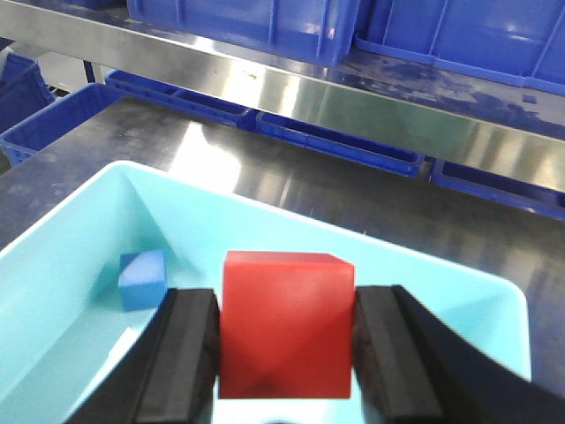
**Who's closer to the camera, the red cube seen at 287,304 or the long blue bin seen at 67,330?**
The red cube.

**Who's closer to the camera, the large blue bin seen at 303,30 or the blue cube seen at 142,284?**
The blue cube.

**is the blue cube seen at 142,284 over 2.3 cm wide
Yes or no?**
Yes.

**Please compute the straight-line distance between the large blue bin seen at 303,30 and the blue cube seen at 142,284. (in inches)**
Around 14.6 in.

